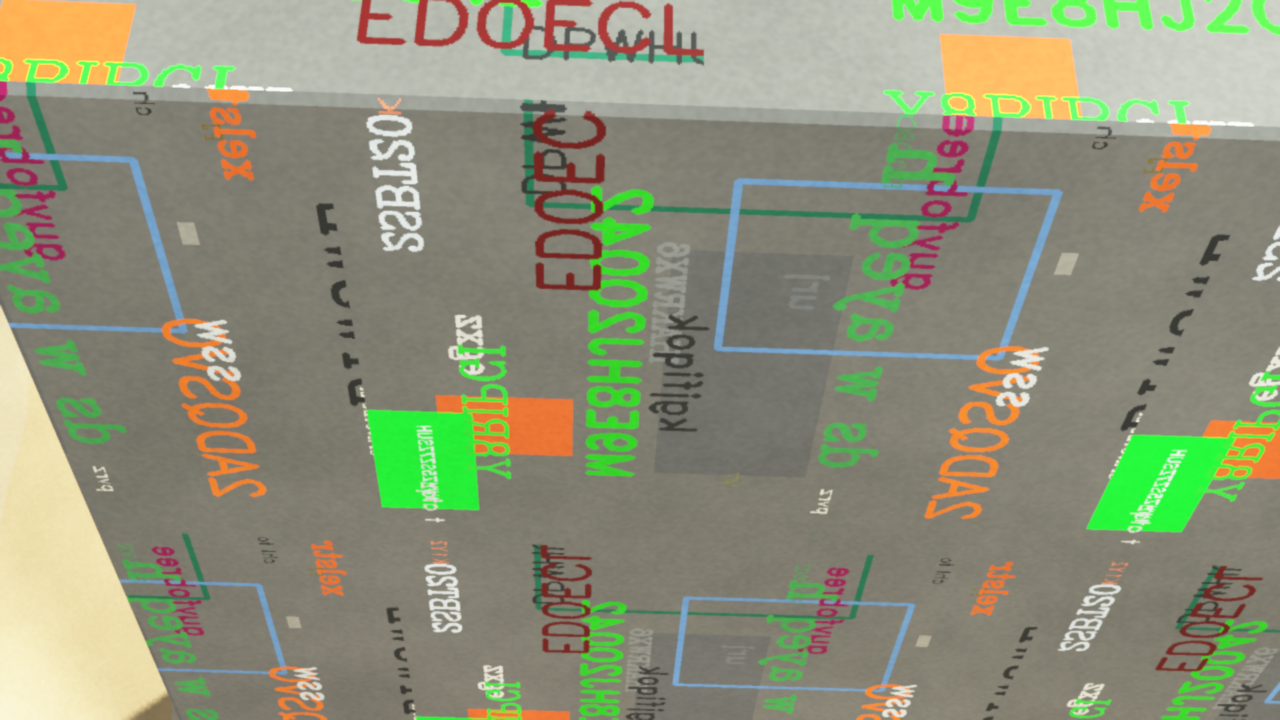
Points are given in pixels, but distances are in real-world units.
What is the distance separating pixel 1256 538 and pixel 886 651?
0.160 feet

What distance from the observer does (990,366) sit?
0.178 metres

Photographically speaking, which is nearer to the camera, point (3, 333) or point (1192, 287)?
point (1192, 287)

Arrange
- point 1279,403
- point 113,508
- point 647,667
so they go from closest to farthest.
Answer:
point 1279,403, point 113,508, point 647,667

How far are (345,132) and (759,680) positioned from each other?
114 mm

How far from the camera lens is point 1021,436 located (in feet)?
0.619

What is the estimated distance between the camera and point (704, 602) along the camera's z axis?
22.1 cm

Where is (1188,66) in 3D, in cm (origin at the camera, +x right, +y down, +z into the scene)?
(4.6, -2.4, 15.3)

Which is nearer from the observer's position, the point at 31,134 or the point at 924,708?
the point at 31,134

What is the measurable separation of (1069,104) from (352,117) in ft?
0.192

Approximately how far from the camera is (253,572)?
216 mm

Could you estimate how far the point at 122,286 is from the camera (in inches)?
6.67

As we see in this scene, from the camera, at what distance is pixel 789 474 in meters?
0.196

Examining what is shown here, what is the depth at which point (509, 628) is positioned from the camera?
0.747ft

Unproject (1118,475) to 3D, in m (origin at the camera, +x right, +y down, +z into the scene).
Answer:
(0.051, 0.012, 0.195)

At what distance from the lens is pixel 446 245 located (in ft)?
0.536

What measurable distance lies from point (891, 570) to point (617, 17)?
85 millimetres

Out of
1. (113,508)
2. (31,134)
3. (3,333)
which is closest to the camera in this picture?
(31,134)

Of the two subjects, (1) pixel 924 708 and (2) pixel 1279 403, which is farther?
(1) pixel 924 708

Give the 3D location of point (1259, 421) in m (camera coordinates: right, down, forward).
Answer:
(0.062, 0.006, 0.186)

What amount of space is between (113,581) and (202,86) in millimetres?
236

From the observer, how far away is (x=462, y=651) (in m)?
0.233
